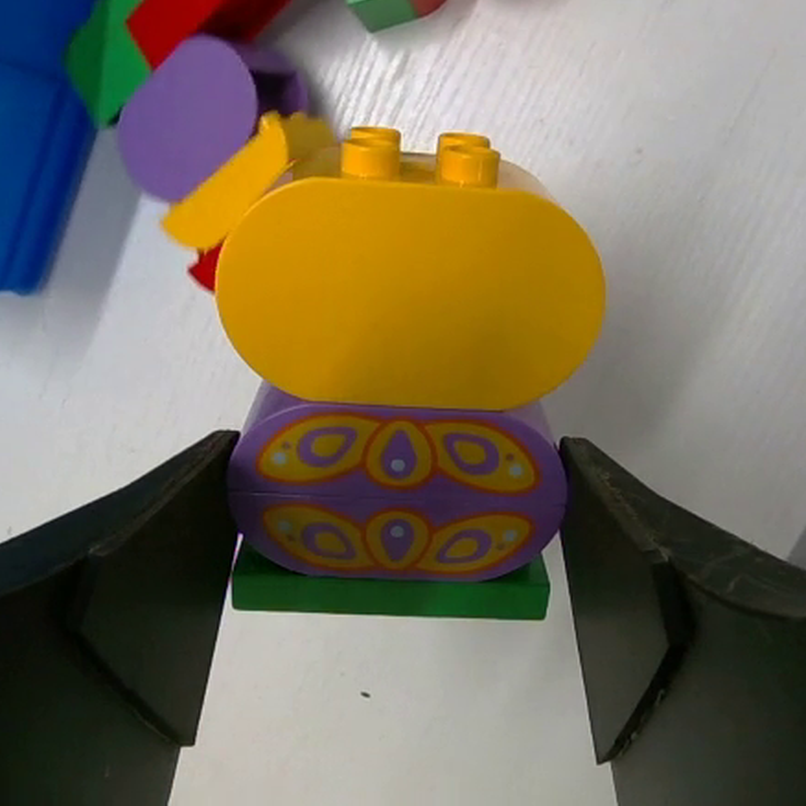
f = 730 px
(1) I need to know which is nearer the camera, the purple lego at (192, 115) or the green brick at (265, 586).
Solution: The green brick.
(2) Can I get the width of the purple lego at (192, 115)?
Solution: About 0.036 m.
